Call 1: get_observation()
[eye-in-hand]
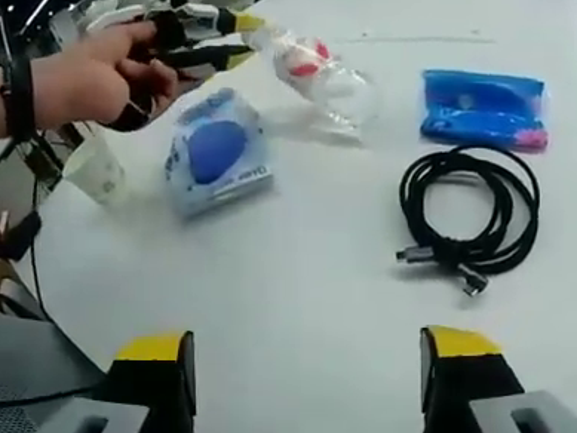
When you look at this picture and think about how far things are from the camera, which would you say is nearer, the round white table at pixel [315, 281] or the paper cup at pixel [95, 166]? The round white table
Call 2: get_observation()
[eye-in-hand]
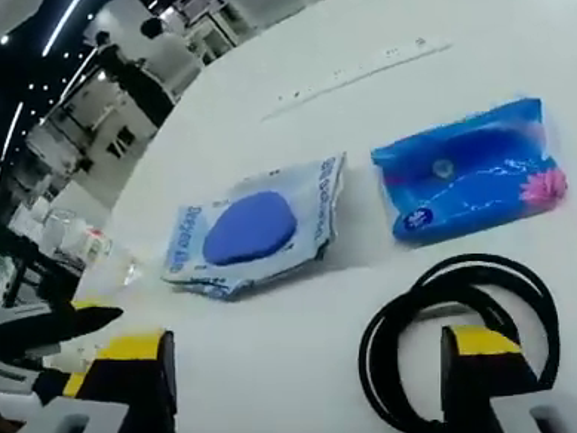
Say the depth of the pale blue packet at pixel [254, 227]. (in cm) 29.0 centimeters
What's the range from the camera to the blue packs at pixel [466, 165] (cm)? 18.5 centimeters
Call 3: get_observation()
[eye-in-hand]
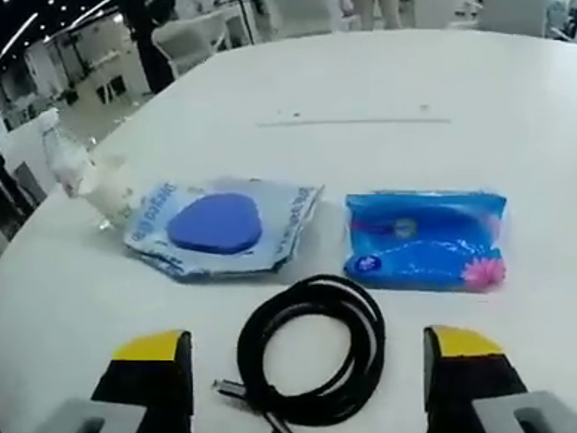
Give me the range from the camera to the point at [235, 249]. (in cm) 28.5 centimeters
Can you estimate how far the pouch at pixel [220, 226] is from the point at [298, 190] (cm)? 8.6 centimeters
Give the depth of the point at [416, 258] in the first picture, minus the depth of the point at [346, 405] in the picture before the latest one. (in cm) 2.8 centimeters
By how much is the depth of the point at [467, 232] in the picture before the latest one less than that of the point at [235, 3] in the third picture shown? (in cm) 272.0 centimeters
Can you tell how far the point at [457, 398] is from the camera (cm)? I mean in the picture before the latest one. 7.2 centimeters
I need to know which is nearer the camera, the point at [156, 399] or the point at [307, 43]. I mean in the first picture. The point at [156, 399]
